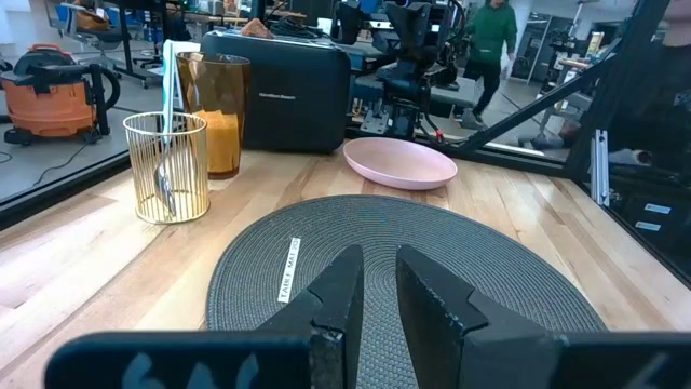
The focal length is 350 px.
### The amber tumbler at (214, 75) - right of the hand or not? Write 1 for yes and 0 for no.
0

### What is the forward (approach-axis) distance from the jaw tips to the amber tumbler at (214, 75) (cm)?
35.7

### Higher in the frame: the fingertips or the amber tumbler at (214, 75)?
the amber tumbler at (214, 75)

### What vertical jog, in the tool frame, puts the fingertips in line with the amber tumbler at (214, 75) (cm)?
5.1 up

